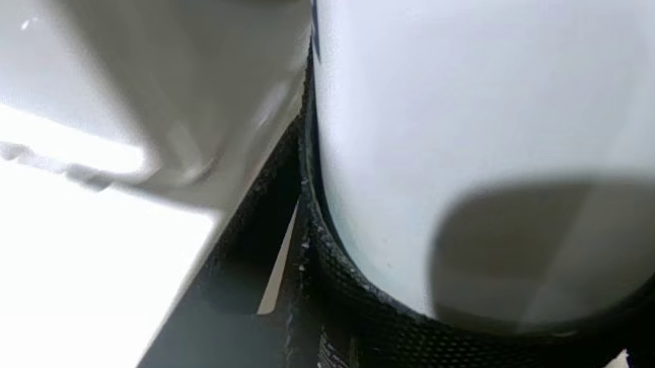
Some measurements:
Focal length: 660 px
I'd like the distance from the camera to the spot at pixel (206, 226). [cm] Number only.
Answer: 23.9
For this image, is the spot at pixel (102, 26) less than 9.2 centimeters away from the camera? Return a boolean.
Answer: False
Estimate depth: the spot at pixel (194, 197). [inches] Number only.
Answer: 9.3
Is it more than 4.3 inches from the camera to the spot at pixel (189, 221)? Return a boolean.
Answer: True
